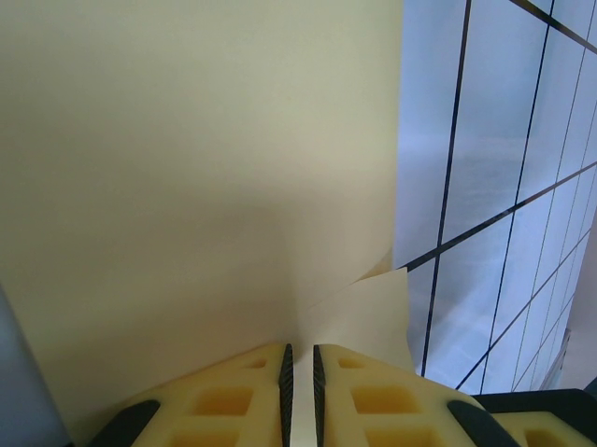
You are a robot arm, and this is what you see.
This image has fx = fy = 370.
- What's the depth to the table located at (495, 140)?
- 6.8 in
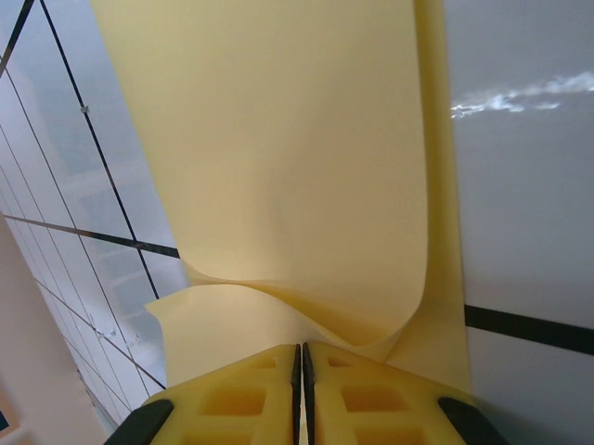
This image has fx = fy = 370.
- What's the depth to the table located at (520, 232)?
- 1.9 in
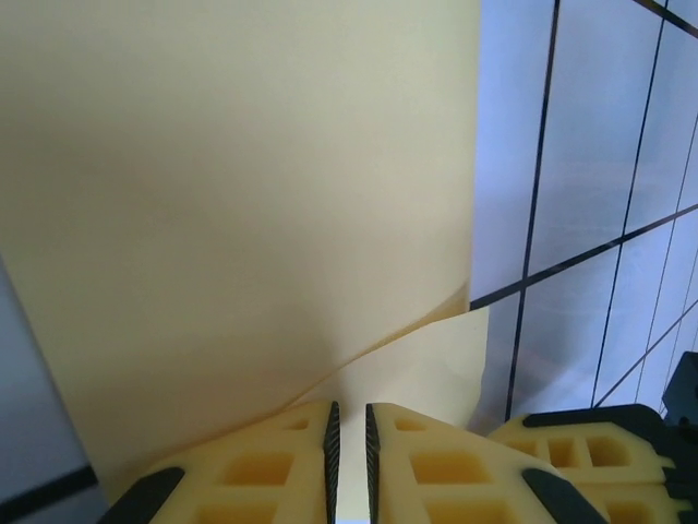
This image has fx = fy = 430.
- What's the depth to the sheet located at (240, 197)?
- 2.9 in
